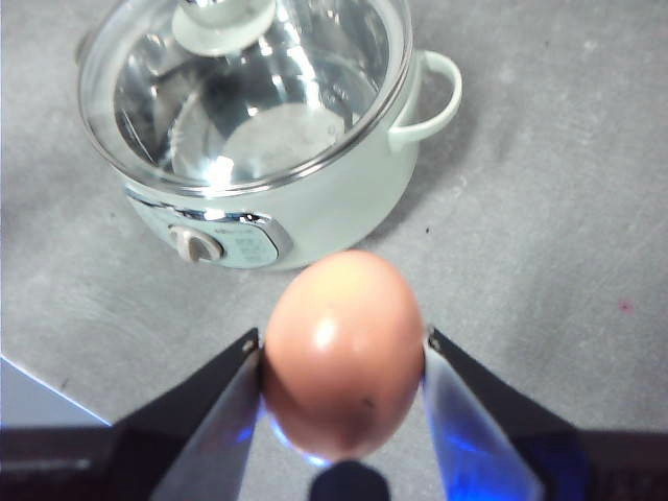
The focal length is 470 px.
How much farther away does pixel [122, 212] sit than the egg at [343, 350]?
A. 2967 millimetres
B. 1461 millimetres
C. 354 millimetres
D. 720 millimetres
C

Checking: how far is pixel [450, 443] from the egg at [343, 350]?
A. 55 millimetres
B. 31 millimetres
B

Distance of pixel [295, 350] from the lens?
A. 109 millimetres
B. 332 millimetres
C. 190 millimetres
A

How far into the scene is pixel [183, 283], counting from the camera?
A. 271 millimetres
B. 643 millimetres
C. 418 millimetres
C

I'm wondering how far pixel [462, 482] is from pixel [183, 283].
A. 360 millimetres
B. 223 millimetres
A

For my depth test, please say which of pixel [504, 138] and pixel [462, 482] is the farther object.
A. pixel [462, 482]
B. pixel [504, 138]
B

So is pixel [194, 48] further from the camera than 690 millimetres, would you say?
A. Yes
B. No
B

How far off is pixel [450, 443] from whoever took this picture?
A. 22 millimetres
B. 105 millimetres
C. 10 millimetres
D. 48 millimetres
B

